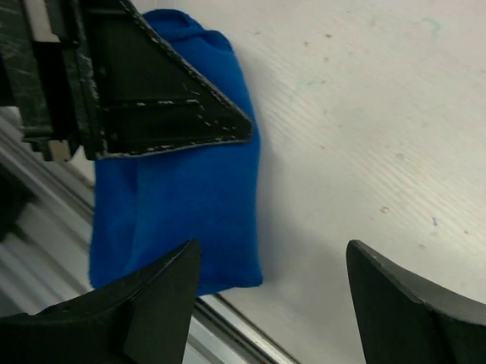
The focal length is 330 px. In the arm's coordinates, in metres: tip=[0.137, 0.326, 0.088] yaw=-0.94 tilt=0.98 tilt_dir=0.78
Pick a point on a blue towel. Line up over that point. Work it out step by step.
Blue towel: at (162, 201)
Where the gripper would land: (299, 244)
Error right in the image ≈ -0.063 m
Error up in the image ≈ 0.025 m
Image right, in the arm's axes = (cos(yaw), sin(yaw)) = (cos(-0.94), sin(-0.94)) = (0.590, -0.808)
Image up, in the arm's axes = (-sin(yaw), cos(yaw)) = (0.808, 0.590)
Move = error right × image right + error up × image up = -0.063 × (0.590, -0.808) + 0.025 × (0.808, 0.590) = (-0.017, 0.066) m
New position = tip + move = (0.137, 0.326) + (-0.017, 0.066) = (0.120, 0.392) m
Length of the move = √((-0.017)² + 0.066²) = 0.068 m
Lined up already (within 0.02 m)? 0.068 ≥ 0.02, so no
